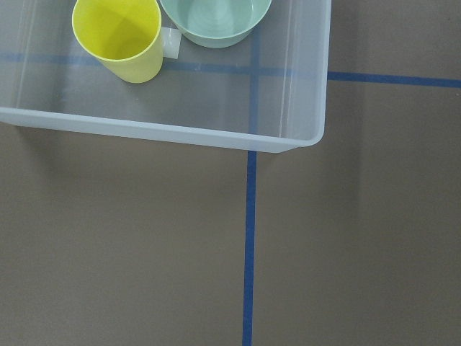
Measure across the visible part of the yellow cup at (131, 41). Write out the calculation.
Real size: about 7.2 cm
Edge pixels: (78, 41), (162, 41)
Apparent size = 162 - 78 = 84 px
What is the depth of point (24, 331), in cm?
33.9
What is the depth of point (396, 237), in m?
0.369
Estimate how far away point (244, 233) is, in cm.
35.9
